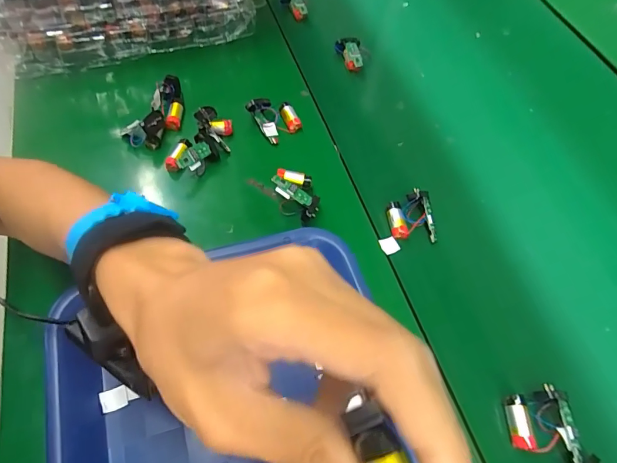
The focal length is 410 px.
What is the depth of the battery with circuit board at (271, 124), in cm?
46.6
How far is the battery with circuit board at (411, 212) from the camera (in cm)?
41.0
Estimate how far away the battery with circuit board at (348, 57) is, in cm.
53.9
